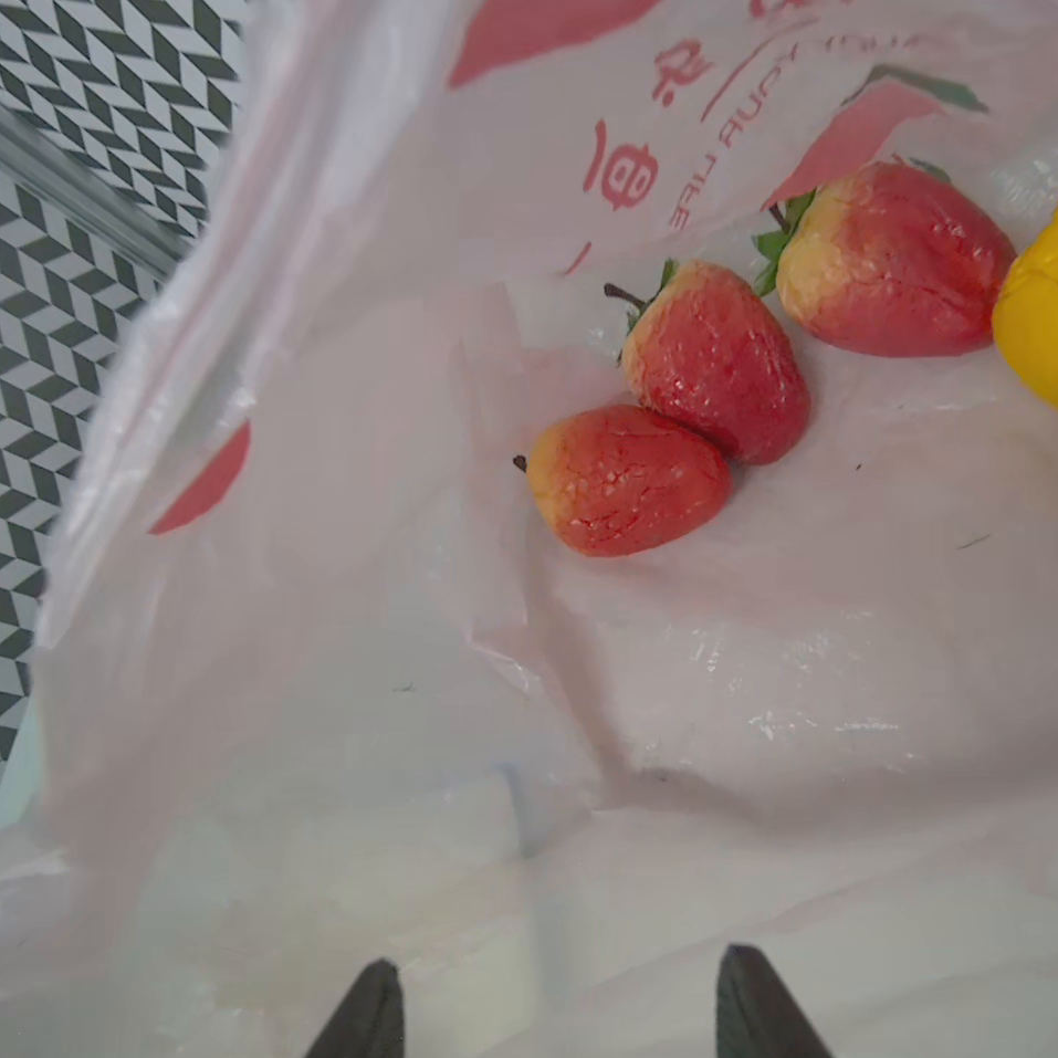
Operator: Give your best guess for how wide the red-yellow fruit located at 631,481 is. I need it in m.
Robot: Around 0.060m across.
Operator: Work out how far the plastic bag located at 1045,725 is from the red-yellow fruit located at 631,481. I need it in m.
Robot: It comes to 0.129m.
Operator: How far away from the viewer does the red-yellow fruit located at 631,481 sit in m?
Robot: About 0.249m from the camera.
